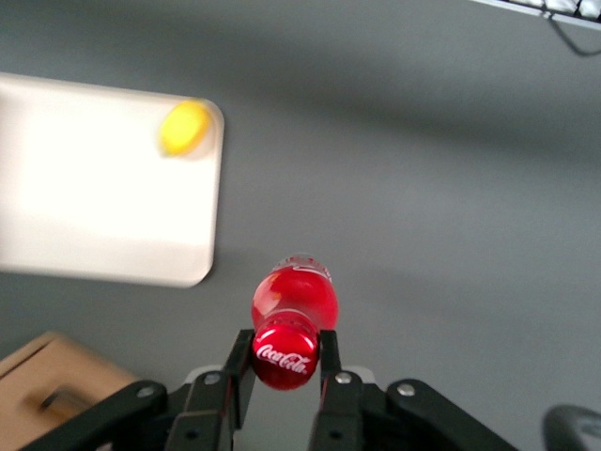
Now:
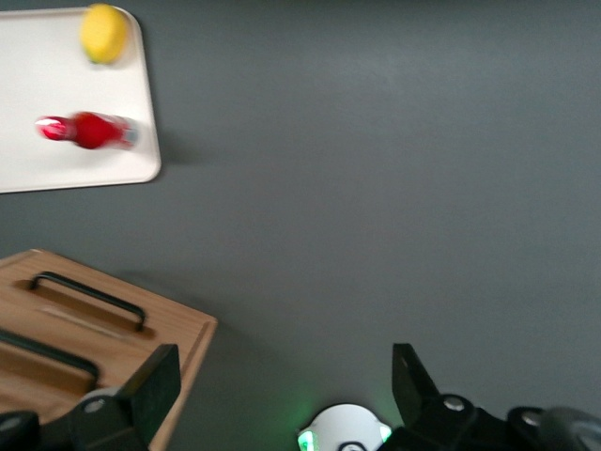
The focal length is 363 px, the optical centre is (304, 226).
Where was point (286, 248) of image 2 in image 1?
hidden
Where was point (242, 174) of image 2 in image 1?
hidden
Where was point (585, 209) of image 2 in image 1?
out of view
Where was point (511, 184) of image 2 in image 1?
[571, 342]
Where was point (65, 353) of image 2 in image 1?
out of view
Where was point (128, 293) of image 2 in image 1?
hidden
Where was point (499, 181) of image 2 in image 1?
[560, 338]
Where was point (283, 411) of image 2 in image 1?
out of view
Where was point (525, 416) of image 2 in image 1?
on the gripper
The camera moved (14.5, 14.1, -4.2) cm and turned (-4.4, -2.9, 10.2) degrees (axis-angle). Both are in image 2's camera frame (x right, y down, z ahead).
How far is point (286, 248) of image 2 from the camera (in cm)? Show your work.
Match in image 1: hidden, so can't triangulate
Estimated depth ≈ 64.3 cm
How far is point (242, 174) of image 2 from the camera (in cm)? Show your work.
Match in image 1: hidden, so can't triangulate
Estimated depth ≈ 61.2 cm
